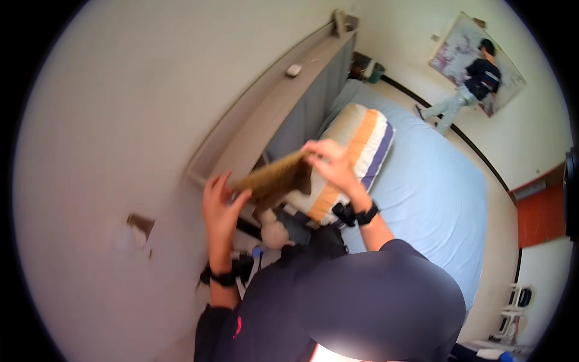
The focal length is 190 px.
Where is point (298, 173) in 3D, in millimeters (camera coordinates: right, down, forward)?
(6, -44, 390)

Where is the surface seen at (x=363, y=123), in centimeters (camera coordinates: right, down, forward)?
(38.6, -39.8, 94.7)

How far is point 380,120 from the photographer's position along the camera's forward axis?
95.0 centimetres

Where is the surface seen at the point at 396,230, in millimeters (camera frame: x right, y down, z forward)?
(593, 212, 959)

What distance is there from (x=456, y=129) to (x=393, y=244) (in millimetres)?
2433

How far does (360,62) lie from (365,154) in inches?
45.38

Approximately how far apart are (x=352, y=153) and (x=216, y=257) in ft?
2.714

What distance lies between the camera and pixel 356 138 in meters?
0.934

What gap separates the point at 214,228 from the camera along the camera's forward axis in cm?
29.9

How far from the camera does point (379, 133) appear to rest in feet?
3.117

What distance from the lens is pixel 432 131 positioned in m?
1.297

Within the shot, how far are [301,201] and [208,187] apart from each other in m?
0.520

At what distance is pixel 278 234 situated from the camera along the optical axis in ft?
2.736

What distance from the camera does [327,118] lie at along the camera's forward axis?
44.13 inches

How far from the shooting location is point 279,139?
609 mm

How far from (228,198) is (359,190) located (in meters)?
0.259

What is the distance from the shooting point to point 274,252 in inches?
34.61

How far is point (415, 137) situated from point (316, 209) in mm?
1064
